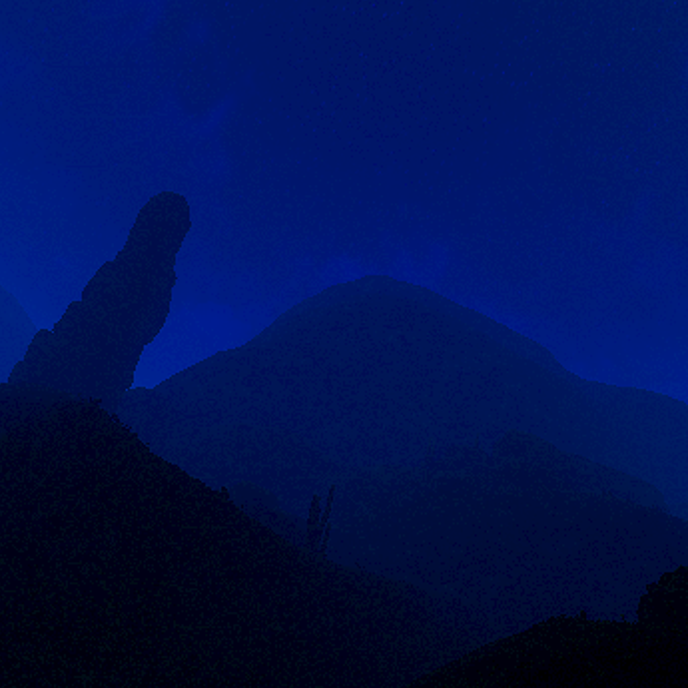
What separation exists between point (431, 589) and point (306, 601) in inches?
643

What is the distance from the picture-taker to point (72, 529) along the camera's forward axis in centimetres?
2799

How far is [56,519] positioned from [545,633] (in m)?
20.3

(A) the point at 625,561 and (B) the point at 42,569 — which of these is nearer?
(B) the point at 42,569

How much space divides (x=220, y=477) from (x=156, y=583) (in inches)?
1693

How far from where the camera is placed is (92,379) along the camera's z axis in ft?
211

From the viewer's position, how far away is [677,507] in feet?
271

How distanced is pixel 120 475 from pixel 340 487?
128 ft

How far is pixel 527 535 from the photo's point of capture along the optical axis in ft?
170

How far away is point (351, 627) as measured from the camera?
34.4 m

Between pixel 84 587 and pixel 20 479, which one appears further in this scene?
pixel 20 479

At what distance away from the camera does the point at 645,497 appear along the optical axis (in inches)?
2597

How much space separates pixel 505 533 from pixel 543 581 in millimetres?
5265

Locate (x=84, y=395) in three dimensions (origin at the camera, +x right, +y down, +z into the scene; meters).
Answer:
(-26.08, 5.08, 63.65)

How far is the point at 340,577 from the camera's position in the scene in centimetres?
3892

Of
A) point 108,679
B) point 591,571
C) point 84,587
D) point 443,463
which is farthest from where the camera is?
point 443,463

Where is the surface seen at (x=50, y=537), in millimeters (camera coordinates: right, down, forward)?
(-12523, 8137, 27604)

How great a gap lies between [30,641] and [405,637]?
66.5 ft

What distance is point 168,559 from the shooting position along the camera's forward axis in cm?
2909

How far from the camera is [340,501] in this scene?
65.0 meters

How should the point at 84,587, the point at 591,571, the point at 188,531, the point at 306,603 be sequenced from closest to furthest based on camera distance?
the point at 84,587, the point at 188,531, the point at 306,603, the point at 591,571

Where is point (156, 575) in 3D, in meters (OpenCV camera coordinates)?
(-8.07, 9.75, 28.07)

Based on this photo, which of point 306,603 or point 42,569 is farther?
point 306,603
